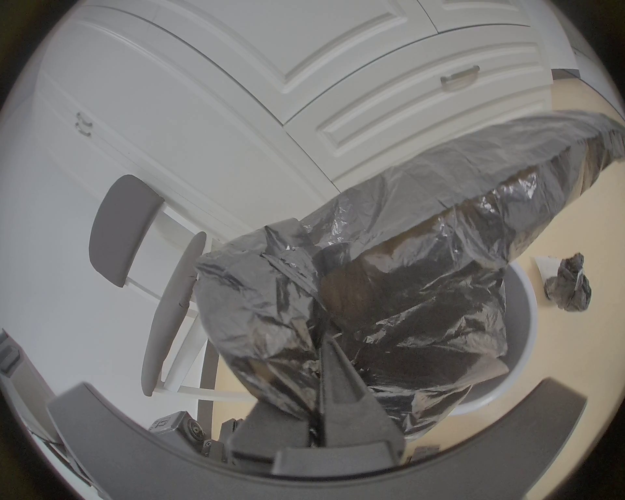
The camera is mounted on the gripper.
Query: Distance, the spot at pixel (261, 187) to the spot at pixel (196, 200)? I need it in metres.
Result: Close to 0.246m.
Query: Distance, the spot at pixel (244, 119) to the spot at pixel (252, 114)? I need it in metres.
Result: Close to 0.022m.
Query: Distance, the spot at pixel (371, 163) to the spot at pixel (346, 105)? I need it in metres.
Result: Close to 0.156m.
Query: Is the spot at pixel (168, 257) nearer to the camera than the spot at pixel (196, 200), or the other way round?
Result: That would be the spot at pixel (196, 200).
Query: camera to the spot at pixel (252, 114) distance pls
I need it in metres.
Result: The spot at pixel (252, 114) sits about 0.293m away.
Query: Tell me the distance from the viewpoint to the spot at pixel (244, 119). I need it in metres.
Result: 0.301m or so.
